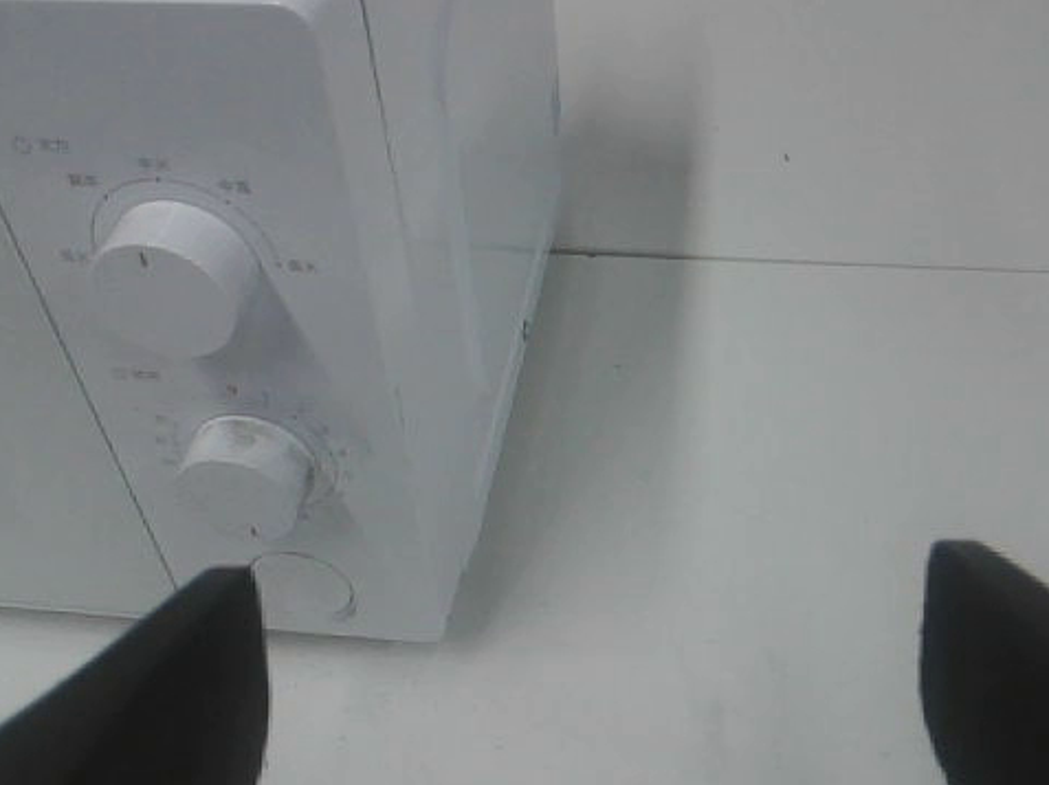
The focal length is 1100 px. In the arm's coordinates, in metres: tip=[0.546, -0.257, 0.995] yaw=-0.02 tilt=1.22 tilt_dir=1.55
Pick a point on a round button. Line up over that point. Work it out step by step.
Round button: pixel (174, 278)
Where the gripper would land: below the image
Offset right in the image: about -0.092 m
Offset up in the image: about 0.138 m
Image right, in the arm's axes = (cos(yaw), sin(yaw)) = (cos(-0.02), sin(-0.02)) = (1.000, -0.020)
Image up, in the arm's axes = (-sin(yaw), cos(yaw)) = (0.020, 1.000)
Move = offset right * image right + offset up * image up = -0.092 * (1.000, -0.020) + 0.138 * (0.020, 1.000) = (-0.089, 0.140) m
Target = tip + move = (0.546, -0.257) + (-0.089, 0.140) = (0.457, -0.117) m
Distance to move = sqrt((-0.089)^2 + 0.140^2) = 0.166 m
Lined up already (within 0.02 m)? 0.166 >= 0.02, so no
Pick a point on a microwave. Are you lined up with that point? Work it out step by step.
Microwave: pixel (218, 108)
Where the gripper would land: below the image
Offset right in the image: about -0.078 m
Offset up in the image: about 0.151 m
Image right, in the arm's axes = (cos(yaw), sin(yaw)) = (cos(-0.02), sin(-0.02)) = (1.000, -0.020)
Image up, in the arm's axes = (-sin(yaw), cos(yaw)) = (0.020, 1.000)
Move = offset right * image right + offset up * image up = -0.078 * (1.000, -0.020) + 0.151 * (0.020, 1.000) = (-0.075, 0.153) m
Target = tip + move = (0.546, -0.257) + (-0.075, 0.153) = (0.471, -0.104) m
Distance to move = sqrt((-0.075)^2 + 0.153^2) = 0.170 m
Lined up (within 0.02 m)? 0.170 >= 0.02, so no
